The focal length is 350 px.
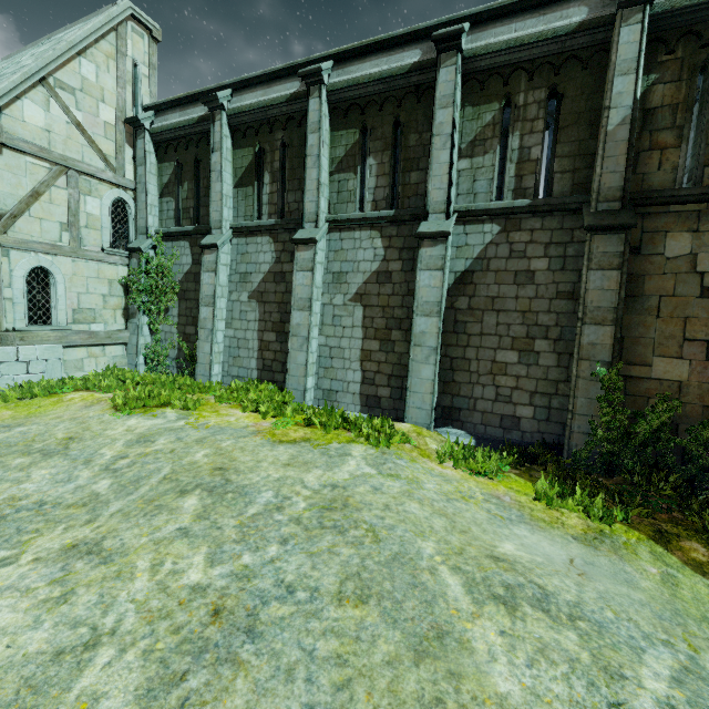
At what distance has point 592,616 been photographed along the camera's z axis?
3.40 meters

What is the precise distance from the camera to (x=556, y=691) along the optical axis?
252 cm

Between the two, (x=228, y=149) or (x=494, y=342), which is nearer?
(x=494, y=342)

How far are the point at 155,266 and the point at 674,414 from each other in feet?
52.3

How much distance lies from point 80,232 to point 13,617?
12794 mm

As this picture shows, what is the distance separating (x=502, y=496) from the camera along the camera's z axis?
20.0 ft

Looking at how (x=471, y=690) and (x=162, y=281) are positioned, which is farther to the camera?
(x=162, y=281)

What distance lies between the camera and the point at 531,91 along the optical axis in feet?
27.0

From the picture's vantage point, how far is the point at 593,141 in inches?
309

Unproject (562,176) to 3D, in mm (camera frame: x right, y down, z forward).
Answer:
(4765, -4079, 8133)

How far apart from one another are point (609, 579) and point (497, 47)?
10.6 metres

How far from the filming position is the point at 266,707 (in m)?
2.32

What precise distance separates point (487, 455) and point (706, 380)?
4.57m

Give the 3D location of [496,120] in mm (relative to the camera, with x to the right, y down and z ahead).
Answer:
(3438, -5659, 8562)

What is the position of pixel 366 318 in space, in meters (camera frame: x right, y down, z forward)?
(0.33, -1.02, 10.09)

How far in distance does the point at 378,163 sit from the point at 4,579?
35.2 feet

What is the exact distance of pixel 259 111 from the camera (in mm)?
11086

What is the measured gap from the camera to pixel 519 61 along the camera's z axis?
8234 mm

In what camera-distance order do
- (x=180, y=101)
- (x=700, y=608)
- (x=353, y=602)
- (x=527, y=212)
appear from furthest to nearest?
1. (x=180, y=101)
2. (x=527, y=212)
3. (x=700, y=608)
4. (x=353, y=602)

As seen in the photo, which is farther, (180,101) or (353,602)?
(180,101)

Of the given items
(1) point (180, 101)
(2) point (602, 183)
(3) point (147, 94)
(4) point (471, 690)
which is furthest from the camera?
(3) point (147, 94)

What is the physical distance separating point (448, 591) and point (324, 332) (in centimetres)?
800

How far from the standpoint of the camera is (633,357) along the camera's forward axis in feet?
25.0
